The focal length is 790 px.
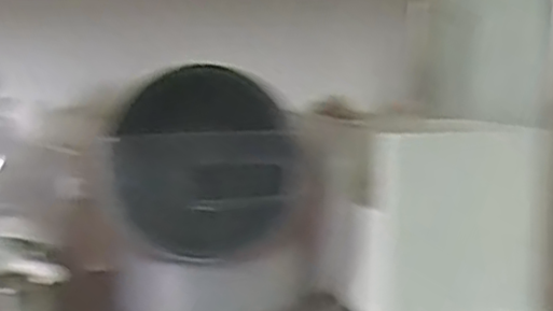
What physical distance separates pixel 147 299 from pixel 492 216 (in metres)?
0.27

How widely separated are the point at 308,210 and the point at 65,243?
19.2 cm

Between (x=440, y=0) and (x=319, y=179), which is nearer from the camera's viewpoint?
(x=319, y=179)

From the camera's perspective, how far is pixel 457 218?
0.57 m

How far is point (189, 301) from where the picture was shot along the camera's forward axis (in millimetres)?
612

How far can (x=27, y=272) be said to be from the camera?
0.57 metres

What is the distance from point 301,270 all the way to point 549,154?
0.687 feet

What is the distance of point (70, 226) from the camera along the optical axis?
2.053ft

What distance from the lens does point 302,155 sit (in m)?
0.60

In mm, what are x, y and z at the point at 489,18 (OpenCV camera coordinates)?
(222, -142, 824)

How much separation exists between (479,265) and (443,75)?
31.8 centimetres

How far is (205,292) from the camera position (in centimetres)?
61.2

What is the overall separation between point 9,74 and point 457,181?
2.032 feet

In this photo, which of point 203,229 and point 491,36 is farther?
point 491,36

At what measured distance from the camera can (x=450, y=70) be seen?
0.85 m

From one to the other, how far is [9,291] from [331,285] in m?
0.24

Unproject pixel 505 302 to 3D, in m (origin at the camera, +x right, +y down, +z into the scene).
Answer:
(0.173, 0.112, 0.589)

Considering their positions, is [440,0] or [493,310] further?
[440,0]

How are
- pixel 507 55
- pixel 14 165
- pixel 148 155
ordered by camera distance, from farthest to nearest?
pixel 507 55 > pixel 14 165 > pixel 148 155

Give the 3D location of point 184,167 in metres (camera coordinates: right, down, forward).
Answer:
(-0.066, 0.009, 0.577)

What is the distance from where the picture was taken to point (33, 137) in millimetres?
739

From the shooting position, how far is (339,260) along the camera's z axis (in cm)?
62.0

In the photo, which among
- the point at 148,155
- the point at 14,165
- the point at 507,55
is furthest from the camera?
the point at 507,55
